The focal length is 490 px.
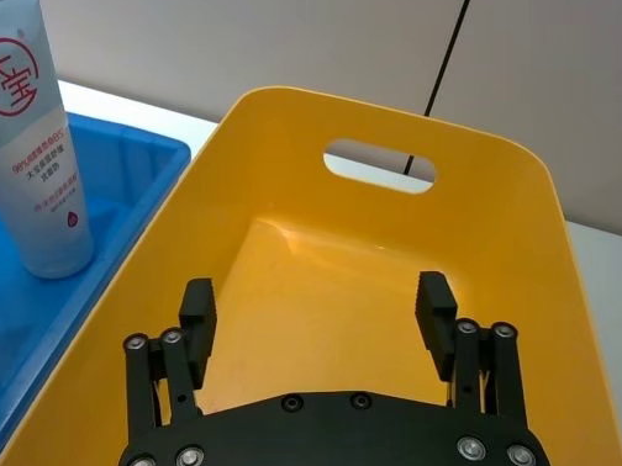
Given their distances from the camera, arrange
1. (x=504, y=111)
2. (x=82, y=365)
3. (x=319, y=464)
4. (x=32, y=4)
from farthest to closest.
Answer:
(x=504, y=111) > (x=32, y=4) > (x=82, y=365) > (x=319, y=464)

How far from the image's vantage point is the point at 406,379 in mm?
289

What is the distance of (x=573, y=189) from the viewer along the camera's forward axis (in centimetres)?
40.3

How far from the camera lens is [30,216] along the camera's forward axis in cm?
27.7

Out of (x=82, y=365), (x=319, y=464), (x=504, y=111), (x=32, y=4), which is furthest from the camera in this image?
(x=504, y=111)

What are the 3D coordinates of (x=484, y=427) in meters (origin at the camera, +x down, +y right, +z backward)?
(0.044, 0.039, -0.110)

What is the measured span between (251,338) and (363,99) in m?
0.22

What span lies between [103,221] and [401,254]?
223 millimetres

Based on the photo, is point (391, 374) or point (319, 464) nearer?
point (319, 464)

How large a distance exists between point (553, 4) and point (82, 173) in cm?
35.1

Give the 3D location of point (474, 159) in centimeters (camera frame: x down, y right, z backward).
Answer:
(-4.2, 9.4, -28.2)

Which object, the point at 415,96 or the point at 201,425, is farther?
the point at 415,96

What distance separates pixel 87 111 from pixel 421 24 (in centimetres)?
31.0

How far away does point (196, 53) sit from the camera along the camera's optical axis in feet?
1.37

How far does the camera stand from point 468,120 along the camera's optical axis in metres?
0.38

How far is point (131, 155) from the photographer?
0.35 metres

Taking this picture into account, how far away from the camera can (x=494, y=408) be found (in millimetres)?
130

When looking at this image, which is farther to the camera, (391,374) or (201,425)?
(391,374)

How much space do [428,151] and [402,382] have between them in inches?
5.39

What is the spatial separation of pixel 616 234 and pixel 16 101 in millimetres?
441

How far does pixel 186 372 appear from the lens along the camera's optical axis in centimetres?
13.8

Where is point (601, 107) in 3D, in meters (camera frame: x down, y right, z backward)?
(-0.091, 0.210, -0.354)

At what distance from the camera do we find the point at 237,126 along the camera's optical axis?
0.28 m
